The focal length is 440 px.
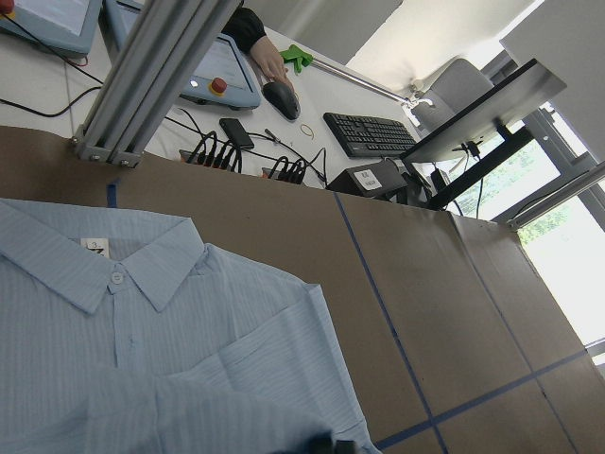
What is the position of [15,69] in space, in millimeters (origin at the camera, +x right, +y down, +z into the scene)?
(-411, -229, 626)

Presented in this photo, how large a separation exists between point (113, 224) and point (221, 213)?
149mm

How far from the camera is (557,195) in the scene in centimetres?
123.5

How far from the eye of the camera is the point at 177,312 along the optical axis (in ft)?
1.491

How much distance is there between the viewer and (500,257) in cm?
114.1

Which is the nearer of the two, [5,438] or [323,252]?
[5,438]

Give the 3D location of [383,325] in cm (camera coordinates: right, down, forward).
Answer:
(12.1, 14.5, 66.2)

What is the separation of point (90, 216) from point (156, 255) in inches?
3.02

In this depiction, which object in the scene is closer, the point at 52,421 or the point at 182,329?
the point at 52,421

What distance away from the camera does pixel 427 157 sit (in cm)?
105.2

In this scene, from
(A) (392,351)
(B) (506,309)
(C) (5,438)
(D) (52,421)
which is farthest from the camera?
(B) (506,309)

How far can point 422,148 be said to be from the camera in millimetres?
965

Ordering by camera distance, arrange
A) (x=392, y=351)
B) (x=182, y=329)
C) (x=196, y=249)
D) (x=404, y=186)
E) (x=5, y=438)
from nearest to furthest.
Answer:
(x=5, y=438) → (x=182, y=329) → (x=196, y=249) → (x=392, y=351) → (x=404, y=186)

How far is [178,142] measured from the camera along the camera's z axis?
0.756m

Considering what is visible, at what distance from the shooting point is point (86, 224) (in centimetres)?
44.1

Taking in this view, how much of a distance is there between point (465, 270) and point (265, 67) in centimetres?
66.4

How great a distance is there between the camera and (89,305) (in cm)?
39.6

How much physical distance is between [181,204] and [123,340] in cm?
19.0

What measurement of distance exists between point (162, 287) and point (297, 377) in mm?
182

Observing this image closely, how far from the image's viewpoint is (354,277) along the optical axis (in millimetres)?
682

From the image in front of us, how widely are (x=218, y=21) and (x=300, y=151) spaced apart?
1.995 feet

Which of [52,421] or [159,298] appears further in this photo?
[159,298]

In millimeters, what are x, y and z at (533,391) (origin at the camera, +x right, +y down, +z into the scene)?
(446, 312, 848)
